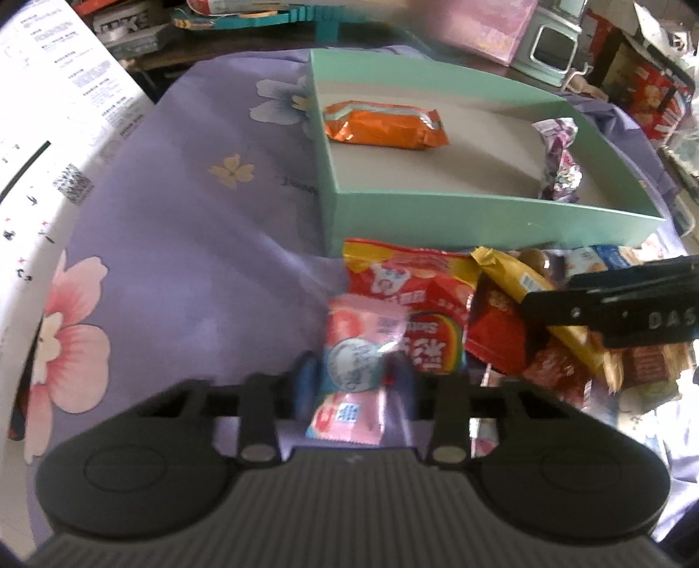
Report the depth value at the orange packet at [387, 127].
26.9 cm
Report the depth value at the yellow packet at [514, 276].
18.3 cm
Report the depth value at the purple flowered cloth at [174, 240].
19.9 cm
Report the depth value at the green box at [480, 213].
19.2 cm
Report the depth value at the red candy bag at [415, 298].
17.7 cm
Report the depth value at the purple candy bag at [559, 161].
23.5 cm
